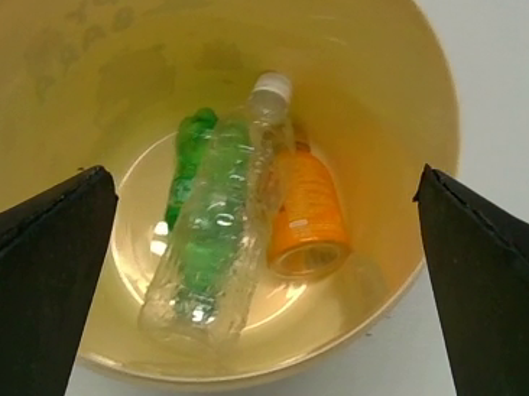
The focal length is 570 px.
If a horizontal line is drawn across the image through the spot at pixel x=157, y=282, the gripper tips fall above it.
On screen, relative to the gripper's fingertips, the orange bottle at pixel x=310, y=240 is lower.
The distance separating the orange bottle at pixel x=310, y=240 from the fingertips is 28 cm.
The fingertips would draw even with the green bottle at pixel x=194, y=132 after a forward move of 20 cm.
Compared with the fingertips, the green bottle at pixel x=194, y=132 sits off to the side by 7 cm left.
